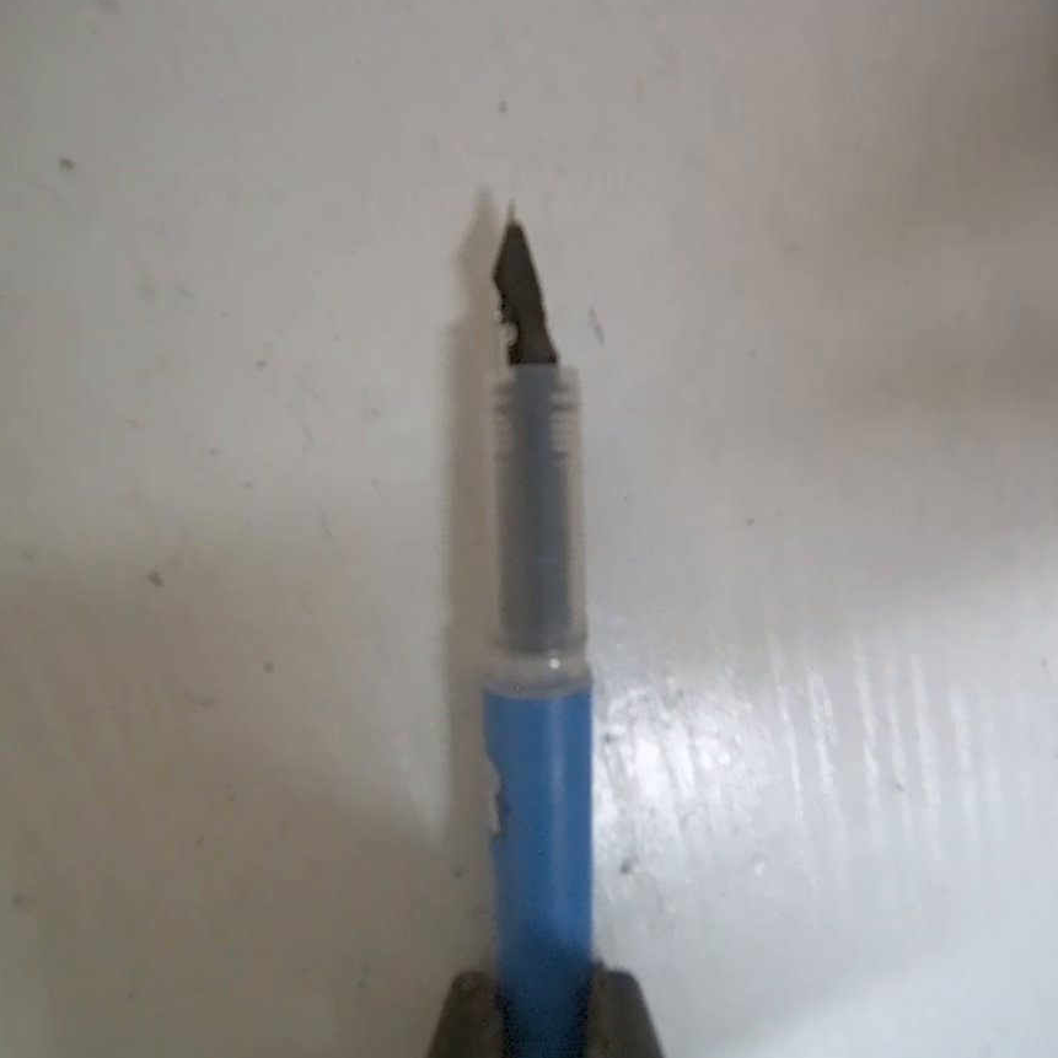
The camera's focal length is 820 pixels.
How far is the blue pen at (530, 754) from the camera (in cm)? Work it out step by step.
Real span ≈ 1.1 cm
Endpoints: (488, 756), (591, 752)
Span in pixels = sqrt((591 - 488)^2 + (756 - 752)^2) = 103 px
Distance = focal length * real span / span in pixels = 820 * 1.1 / 103 = 8.8 cm
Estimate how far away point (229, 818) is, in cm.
8.7
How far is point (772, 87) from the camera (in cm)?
8.9
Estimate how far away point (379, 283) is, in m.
0.082
